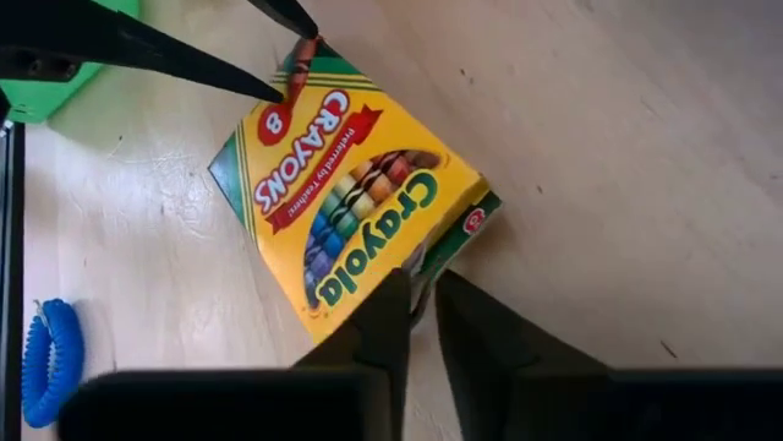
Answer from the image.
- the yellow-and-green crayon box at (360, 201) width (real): 6.8cm
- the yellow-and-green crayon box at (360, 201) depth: 11.7cm
